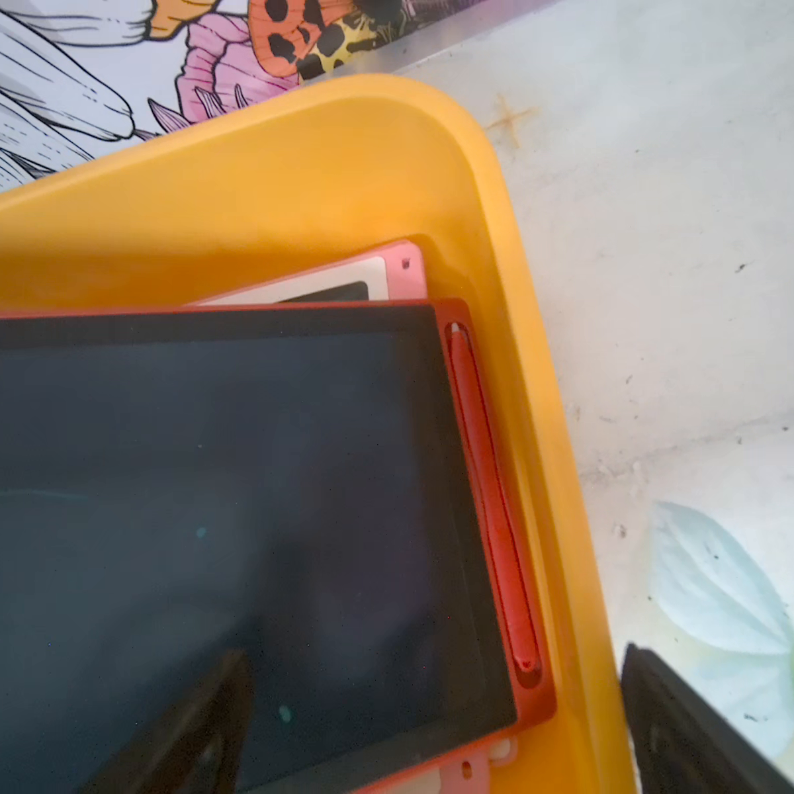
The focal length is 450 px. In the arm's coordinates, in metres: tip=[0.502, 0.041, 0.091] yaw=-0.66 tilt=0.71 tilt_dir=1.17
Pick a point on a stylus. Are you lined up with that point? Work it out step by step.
Stylus: pixel (476, 437)
Where the gripper would land, going straight down: (472, 620)
Error right in the image ≈ 0.000 m
Error up in the image ≈ 0.057 m
Image right, in the arm's axes = (cos(yaw), sin(yaw)) = (cos(-0.66), sin(-0.66)) = (0.790, -0.613)
Image up, in the arm's axes = (-sin(yaw), cos(yaw)) = (0.613, 0.790)
Move = error right * image right + error up * image up = 0.000 * (0.790, -0.613) + 0.057 * (0.613, 0.790) = (0.035, 0.045) m
Goal = tip + move = (0.502, 0.041) + (0.035, 0.045) = (0.537, 0.086) m
Length of the move = sqrt(0.035^2 + 0.045^2) = 0.057 m
Lined up (within 0.02 m)? 0.057 >= 0.02, so no
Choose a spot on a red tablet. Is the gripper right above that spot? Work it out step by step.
Red tablet: pixel (110, 497)
Where the gripper would land, going straight down: (472, 620)
Error right in the image ≈ -0.095 m
Error up in the image ≈ 0.035 m
Image right, in the arm's axes = (cos(yaw), sin(yaw)) = (cos(-0.66), sin(-0.66)) = (0.790, -0.613)
Image up, in the arm's axes = (-sin(yaw), cos(yaw)) = (0.613, 0.790)
Move = error right * image right + error up * image up = -0.095 * (0.790, -0.613) + 0.035 * (0.613, 0.790) = (-0.054, 0.086) m
Goal = tip + move = (0.502, 0.041) + (-0.054, 0.086) = (0.448, 0.127) m
Length of the move = sqrt((-0.054)^2 + 0.086^2) = 0.102 m
Lined up (within 0.02 m)? 0.102 >= 0.02, so no
